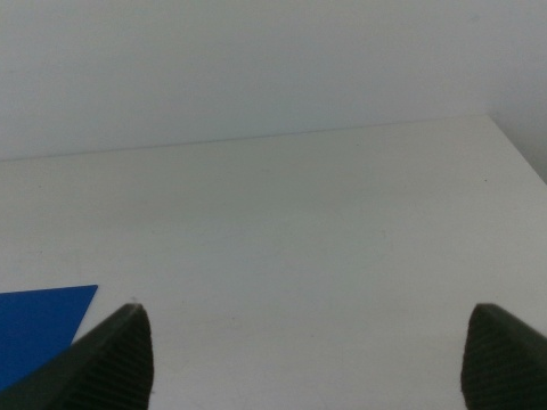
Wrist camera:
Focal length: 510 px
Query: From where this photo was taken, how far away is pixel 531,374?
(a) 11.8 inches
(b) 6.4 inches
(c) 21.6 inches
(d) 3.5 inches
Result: (d)
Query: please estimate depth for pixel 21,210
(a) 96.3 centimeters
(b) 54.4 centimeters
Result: (b)
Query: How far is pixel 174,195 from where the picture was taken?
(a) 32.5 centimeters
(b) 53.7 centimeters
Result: (b)
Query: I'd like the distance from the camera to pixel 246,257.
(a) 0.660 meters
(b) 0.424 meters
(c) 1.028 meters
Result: (b)
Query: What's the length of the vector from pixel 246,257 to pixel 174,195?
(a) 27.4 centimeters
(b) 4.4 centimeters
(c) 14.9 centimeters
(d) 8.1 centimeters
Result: (c)
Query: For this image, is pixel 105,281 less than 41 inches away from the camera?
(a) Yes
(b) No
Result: (a)
